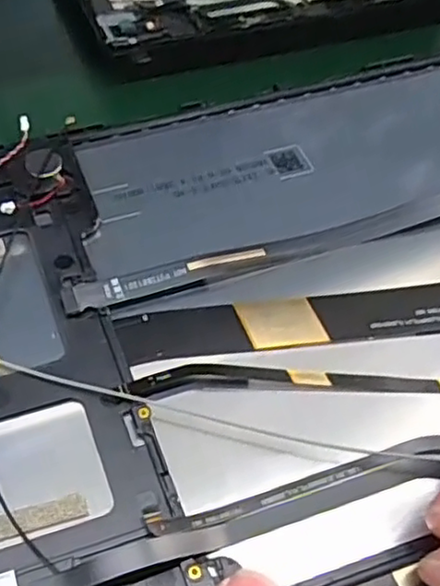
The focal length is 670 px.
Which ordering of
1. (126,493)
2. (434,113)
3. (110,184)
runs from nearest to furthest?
(126,493), (110,184), (434,113)

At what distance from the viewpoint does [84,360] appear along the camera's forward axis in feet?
0.489

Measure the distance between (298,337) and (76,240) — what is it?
6.1 cm

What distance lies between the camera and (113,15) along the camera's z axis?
1.335ft

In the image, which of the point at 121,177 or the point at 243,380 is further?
the point at 121,177

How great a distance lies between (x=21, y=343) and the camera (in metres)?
0.151

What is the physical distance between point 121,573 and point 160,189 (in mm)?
104

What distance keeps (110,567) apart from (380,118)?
151 mm

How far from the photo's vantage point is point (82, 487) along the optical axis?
0.433 feet

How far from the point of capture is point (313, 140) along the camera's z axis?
20.2 centimetres

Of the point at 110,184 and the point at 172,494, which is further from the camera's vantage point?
the point at 110,184

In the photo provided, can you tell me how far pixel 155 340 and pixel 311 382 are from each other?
0.120 ft

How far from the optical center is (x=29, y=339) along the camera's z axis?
5.96 inches

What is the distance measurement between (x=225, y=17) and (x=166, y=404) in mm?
333

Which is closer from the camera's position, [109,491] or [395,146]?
[109,491]

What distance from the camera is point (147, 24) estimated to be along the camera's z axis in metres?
0.406

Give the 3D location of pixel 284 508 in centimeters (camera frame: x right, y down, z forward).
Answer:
(1.3, 4.3, 13.4)

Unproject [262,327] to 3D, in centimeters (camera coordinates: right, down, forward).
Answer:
(1.0, 0.8, 16.0)

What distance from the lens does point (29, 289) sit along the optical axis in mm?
161

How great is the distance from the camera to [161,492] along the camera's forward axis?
0.434ft

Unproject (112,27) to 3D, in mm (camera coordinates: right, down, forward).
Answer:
(-63, -153, 398)

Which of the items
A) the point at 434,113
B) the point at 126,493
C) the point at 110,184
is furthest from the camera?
the point at 434,113

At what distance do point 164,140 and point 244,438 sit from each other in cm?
9.5
